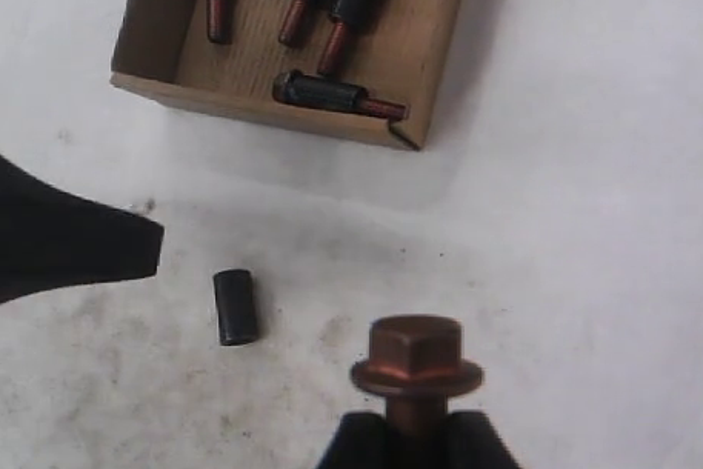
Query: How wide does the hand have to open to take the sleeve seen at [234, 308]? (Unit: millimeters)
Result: 18 mm.
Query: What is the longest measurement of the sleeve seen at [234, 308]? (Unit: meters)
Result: 0.037 m.
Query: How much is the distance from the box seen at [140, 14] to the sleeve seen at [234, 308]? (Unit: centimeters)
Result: 15.7 cm.
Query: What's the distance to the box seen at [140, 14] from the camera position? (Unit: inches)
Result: 14.9 in.
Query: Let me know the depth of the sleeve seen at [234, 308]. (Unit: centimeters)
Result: 35.3 cm.
